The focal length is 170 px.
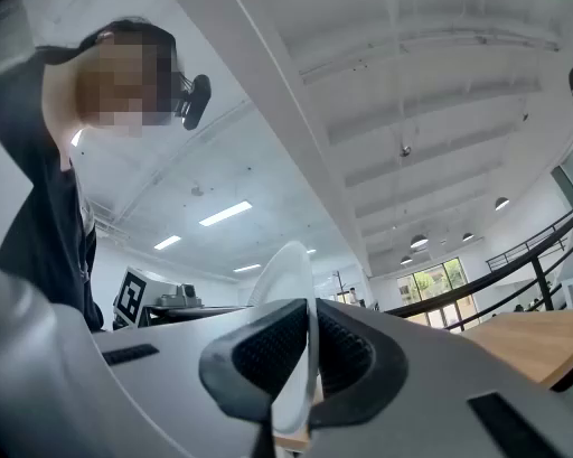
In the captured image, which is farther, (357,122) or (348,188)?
(348,188)

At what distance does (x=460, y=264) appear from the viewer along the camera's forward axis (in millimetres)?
5661

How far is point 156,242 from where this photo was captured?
5285mm

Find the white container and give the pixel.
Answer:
(288, 269)

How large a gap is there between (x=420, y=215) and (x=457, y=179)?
191.2 centimetres

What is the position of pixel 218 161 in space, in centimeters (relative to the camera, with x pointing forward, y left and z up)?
(309.7, 134.2, 128.3)

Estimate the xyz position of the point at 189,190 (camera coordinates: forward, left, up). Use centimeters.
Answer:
(371.0, 227.9, 85.6)

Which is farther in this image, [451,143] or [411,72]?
[451,143]

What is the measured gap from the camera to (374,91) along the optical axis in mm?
1927

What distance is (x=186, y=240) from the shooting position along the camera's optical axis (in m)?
5.648

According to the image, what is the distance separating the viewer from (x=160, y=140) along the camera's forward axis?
90.34 inches

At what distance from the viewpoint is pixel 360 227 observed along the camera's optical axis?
582.5 centimetres

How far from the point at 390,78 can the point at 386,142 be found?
138.5 centimetres

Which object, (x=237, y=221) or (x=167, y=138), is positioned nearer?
(x=167, y=138)

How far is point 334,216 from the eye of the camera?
220.8 centimetres

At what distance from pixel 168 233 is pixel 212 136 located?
425.4 centimetres

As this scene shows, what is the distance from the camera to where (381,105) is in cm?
213.8

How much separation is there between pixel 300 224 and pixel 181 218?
3630mm
